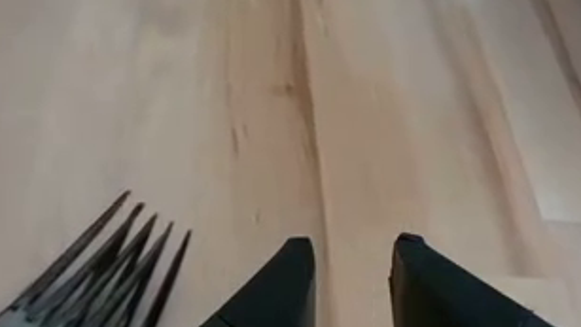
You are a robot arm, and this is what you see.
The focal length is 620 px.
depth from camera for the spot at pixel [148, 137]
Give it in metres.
0.212 metres.
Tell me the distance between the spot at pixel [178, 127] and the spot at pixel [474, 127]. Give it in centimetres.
12.6 centimetres.
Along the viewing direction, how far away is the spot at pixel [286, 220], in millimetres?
208 millimetres.
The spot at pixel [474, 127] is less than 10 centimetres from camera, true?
No.
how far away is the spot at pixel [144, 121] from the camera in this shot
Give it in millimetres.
215 millimetres.
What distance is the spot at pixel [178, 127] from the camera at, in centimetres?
21.7 centimetres.
